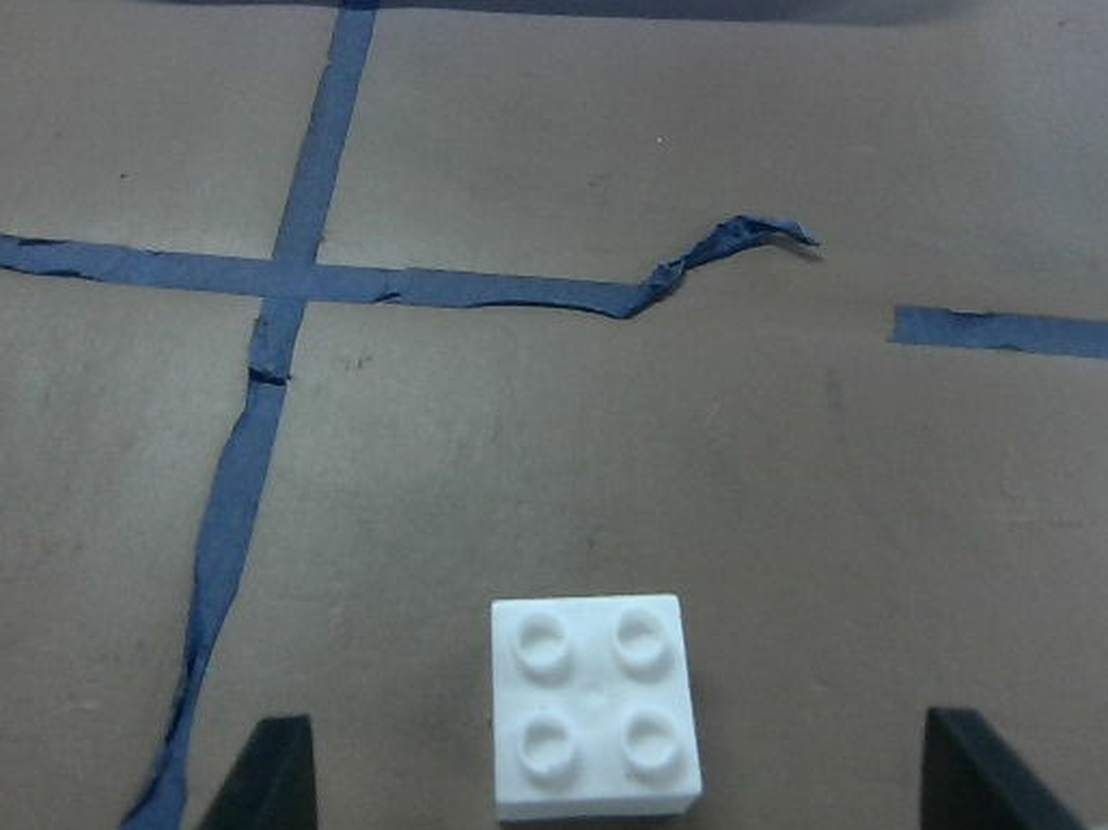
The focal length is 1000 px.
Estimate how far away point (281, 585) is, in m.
0.186
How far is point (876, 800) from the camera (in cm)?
16.7
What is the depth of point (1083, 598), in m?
0.187
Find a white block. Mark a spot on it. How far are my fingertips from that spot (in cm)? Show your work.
Where the fingertips would meet: pixel (614, 745), depth ≈ 16.0 cm
White block: pixel (593, 734), depth ≈ 15.4 cm
Ahead = object depth − fingertip depth = 15.4 − 16.0 = -0.6 cm
Right of the fingertips ≈ -0.4 cm
Down from the fingertips ≈ -0.4 cm
Total distance = √(ahead² + right² + down²) = √((-0.6)² + (-0.4)² + (-0.4)²) = 0.8 cm
